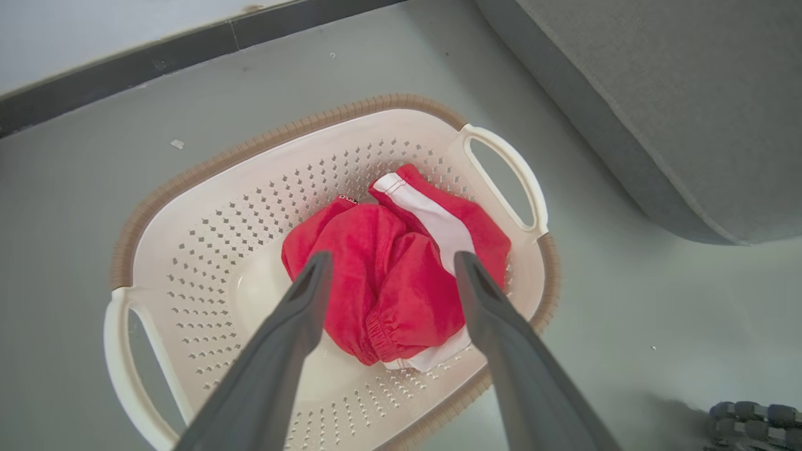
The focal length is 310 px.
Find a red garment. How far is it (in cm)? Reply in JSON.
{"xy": [393, 315], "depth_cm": 26.5}
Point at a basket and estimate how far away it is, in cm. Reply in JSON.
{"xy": [198, 276], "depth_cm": 27.0}
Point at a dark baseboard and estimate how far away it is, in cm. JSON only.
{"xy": [274, 22], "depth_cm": 43.0}
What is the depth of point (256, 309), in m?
0.33
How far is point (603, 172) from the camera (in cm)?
48.7
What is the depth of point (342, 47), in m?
0.47
